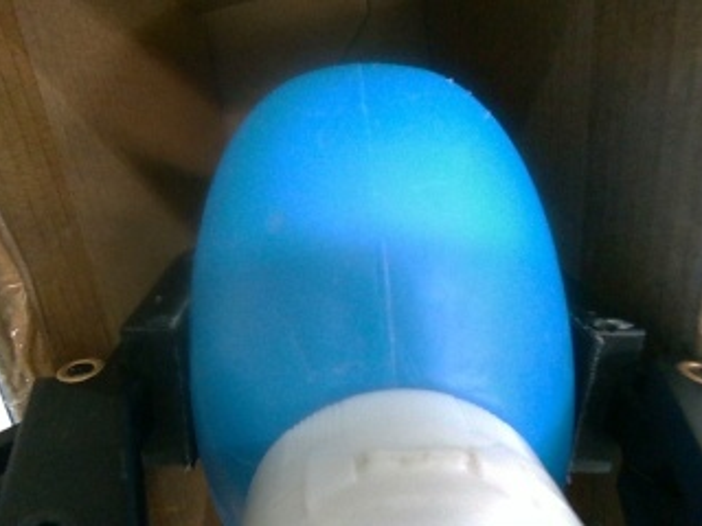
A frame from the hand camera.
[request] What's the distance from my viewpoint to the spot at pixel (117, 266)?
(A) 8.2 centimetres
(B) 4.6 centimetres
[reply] A
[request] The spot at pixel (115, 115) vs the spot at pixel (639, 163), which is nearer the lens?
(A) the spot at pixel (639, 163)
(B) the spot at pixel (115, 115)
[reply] A
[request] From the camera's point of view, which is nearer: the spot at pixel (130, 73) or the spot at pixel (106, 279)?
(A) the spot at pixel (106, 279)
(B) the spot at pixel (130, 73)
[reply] A
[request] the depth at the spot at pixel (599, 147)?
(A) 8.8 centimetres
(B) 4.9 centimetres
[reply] A
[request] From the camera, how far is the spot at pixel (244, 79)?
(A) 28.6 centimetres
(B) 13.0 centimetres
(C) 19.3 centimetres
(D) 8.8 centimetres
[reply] C
